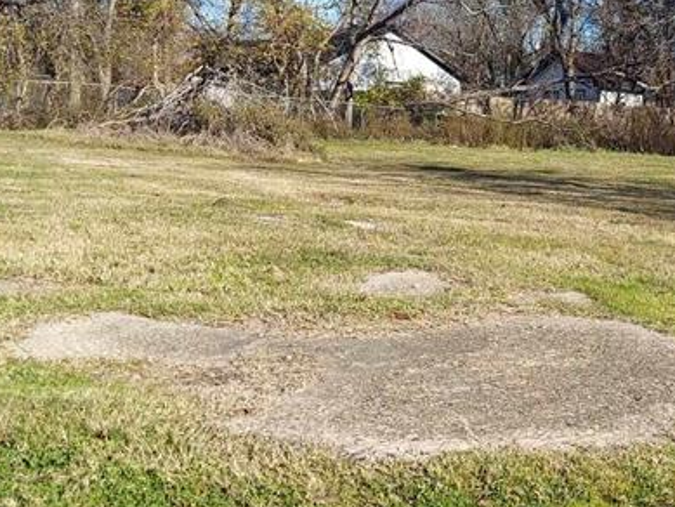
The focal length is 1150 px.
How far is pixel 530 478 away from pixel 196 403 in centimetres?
157

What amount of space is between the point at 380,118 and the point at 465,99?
3.97 metres

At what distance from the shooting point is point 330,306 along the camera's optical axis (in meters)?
6.94

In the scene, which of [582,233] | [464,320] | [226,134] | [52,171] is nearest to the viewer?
[464,320]

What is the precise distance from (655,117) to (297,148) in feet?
53.8

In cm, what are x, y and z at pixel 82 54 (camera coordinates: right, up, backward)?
(-634, 505, -3074)

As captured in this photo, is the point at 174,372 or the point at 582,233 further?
the point at 582,233

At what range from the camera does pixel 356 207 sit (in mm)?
13441

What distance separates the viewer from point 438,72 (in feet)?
181

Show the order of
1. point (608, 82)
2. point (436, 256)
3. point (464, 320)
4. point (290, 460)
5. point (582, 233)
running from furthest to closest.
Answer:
point (608, 82) > point (582, 233) > point (436, 256) > point (464, 320) > point (290, 460)

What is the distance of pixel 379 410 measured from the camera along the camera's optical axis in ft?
15.8

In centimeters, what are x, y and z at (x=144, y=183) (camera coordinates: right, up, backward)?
(-242, 91, -1545)

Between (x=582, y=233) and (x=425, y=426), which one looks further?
(x=582, y=233)

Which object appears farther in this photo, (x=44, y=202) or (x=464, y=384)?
(x=44, y=202)

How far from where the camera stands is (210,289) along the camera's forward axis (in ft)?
24.3

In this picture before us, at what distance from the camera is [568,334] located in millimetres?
6234

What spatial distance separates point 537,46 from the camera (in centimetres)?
4831

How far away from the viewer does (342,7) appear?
3686 cm

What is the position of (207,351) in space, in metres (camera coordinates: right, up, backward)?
(-0.62, -0.48, -5.87)

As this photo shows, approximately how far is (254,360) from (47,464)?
1635mm

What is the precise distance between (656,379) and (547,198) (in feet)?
39.1

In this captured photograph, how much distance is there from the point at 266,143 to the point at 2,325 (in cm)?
1913

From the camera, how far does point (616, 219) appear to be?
13738 mm
